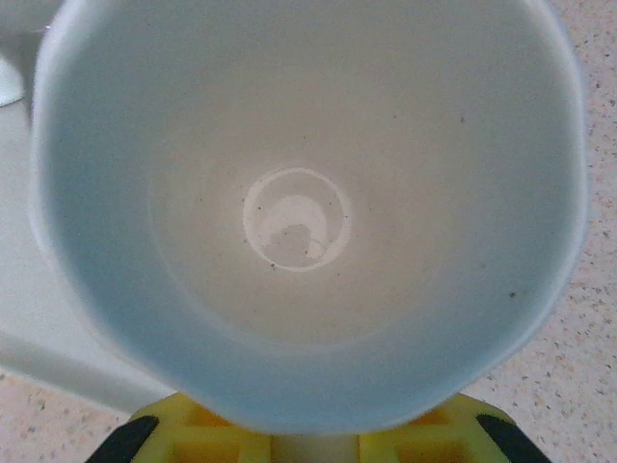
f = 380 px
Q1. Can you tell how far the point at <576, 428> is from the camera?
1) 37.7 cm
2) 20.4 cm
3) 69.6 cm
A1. 2)

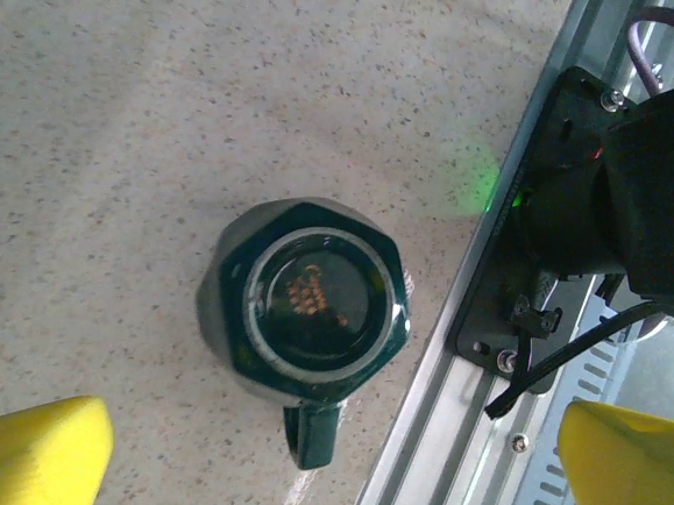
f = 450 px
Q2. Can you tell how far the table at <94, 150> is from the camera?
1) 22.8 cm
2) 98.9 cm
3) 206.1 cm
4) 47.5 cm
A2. 1)

